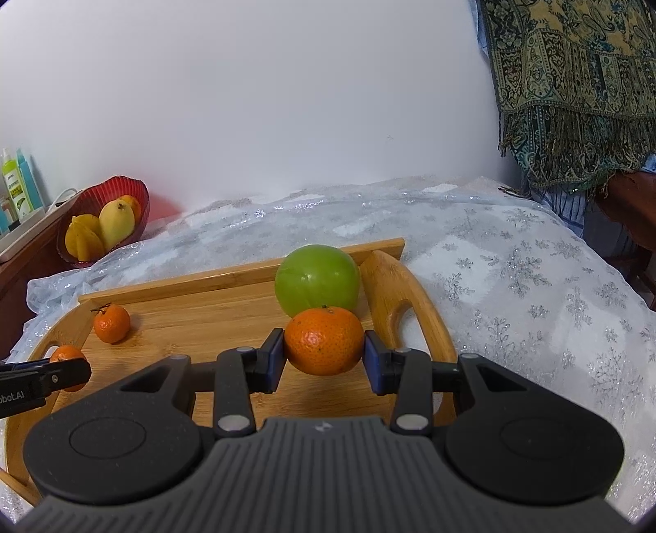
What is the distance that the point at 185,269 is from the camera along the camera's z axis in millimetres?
352

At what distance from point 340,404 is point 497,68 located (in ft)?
1.959

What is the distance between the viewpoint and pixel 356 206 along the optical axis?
42.5cm

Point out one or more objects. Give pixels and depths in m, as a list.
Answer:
- green apple (318, 276): 0.196 m

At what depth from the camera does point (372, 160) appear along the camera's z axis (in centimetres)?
56.9

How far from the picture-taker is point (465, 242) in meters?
0.303

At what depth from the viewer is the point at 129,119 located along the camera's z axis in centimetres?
50.0

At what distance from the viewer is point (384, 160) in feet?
1.866

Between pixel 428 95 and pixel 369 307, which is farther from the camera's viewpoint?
pixel 428 95

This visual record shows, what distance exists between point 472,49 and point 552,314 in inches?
20.33

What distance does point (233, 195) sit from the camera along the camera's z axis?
0.608 metres

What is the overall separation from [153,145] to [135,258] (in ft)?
0.965

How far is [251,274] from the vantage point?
27.7 centimetres

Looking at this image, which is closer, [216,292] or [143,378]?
[143,378]

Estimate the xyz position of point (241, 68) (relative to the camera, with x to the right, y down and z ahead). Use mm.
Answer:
(-154, -356, 467)

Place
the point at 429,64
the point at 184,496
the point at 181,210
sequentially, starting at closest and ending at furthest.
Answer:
the point at 184,496
the point at 429,64
the point at 181,210

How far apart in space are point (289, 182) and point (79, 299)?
0.438 metres

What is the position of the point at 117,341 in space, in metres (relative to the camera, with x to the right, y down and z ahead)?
(-0.199, 0.076, 0.236)
